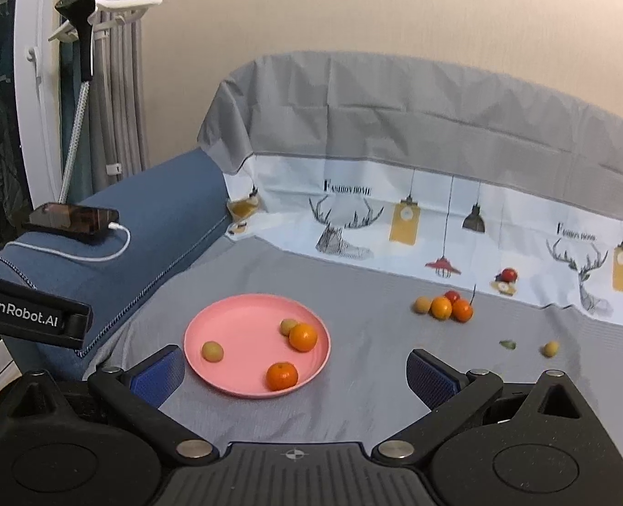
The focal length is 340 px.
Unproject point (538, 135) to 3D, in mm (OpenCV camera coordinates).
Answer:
(559, -295, 673)

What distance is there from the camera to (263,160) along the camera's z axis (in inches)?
31.73

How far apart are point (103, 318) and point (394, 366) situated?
41.1 cm

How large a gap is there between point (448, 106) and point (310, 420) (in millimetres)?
715

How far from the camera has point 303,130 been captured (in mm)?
784

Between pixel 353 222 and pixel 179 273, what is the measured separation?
41.3 cm

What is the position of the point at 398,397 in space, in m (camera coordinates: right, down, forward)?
(0.113, 0.183, 0.401)

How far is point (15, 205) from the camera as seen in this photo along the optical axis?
56.75 inches

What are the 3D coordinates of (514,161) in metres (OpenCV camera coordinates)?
(0.491, -0.226, 0.704)

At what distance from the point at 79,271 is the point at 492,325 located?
2.121 ft

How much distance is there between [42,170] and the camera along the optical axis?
2.981 ft

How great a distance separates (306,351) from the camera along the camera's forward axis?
45.9 centimetres

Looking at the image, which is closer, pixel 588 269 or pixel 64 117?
pixel 588 269

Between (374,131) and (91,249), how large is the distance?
63.1cm

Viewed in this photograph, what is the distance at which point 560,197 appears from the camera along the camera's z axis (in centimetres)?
68.7

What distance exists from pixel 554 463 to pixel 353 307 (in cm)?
52.9

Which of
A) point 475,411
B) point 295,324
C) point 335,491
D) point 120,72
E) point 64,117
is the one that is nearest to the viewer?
point 335,491

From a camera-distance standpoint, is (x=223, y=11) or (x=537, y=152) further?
(x=223, y=11)

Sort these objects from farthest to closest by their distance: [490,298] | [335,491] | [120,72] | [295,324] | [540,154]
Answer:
[120,72], [540,154], [490,298], [295,324], [335,491]

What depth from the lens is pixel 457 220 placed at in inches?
30.00

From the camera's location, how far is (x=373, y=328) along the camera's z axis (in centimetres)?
52.4

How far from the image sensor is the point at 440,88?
0.70 m

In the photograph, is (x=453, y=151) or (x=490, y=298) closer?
(x=490, y=298)
